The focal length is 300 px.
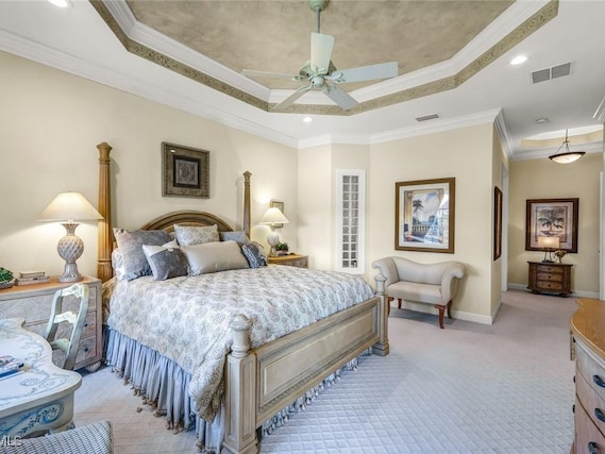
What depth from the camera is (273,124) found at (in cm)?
480

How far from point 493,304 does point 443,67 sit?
335 cm

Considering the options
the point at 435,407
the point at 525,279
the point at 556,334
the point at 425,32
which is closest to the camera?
the point at 435,407

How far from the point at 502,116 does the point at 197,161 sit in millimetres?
4344

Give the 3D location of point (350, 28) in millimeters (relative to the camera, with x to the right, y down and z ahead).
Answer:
(431, -1826, 2738)

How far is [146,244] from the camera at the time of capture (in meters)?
3.01

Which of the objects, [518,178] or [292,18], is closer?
[292,18]

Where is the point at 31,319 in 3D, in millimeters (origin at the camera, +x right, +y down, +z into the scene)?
(-2143, 729, 2232)

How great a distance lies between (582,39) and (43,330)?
16.7ft

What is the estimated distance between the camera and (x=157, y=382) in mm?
2208

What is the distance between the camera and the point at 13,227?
2.51 m

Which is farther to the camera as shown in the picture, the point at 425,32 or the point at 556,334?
the point at 556,334

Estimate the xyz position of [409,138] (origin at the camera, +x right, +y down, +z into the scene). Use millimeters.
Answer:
(1762, -1462, 4984)

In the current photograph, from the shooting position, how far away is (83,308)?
1.44 meters

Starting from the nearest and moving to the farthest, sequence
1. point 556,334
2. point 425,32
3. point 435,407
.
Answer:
point 435,407, point 425,32, point 556,334

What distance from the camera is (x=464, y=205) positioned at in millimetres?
4490

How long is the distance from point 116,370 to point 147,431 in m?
0.98

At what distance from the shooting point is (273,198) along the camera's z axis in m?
5.23

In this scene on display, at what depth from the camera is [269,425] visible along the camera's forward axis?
6.66 feet

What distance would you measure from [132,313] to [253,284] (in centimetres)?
105

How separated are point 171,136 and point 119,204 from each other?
1088mm

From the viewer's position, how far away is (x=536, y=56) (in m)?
2.86

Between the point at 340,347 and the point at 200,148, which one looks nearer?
the point at 340,347
